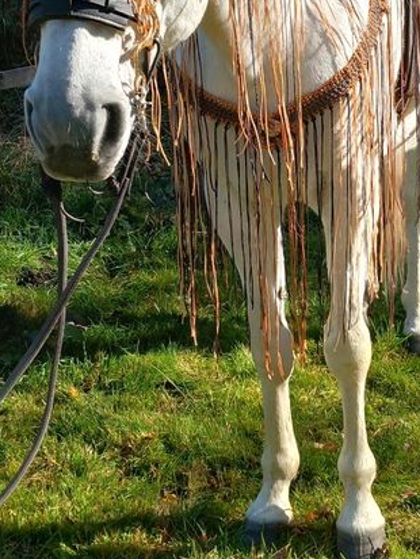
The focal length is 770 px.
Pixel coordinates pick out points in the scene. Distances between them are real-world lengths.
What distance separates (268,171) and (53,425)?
1792 mm

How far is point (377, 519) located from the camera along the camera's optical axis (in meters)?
2.75

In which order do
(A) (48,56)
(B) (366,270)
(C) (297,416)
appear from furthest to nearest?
(C) (297,416) → (B) (366,270) → (A) (48,56)

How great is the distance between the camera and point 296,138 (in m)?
2.19

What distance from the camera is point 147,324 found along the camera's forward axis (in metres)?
4.26

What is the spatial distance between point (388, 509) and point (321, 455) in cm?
37

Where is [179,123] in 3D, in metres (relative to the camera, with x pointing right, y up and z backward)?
(-0.08, 0.43, -2.12)

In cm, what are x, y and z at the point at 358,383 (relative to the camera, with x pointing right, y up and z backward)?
(51, -35, -268)

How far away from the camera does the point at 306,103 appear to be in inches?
84.2

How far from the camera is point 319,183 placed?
230 centimetres

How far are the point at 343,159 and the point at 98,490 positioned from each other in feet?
5.38

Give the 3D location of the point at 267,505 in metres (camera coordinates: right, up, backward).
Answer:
(0.21, -0.78, -2.88)

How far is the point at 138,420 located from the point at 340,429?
0.86 meters

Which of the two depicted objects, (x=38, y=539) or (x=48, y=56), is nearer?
(x=48, y=56)

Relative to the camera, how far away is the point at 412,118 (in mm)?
2807

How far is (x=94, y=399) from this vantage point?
366 cm

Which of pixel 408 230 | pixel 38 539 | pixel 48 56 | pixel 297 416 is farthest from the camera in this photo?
pixel 408 230

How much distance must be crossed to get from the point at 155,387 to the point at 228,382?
0.33 m

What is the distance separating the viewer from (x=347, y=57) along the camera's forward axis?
212 centimetres

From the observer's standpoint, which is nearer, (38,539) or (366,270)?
(366,270)

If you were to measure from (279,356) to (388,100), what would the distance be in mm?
918

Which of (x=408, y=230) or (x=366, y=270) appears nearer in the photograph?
(x=366, y=270)

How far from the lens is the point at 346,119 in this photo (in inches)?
85.3
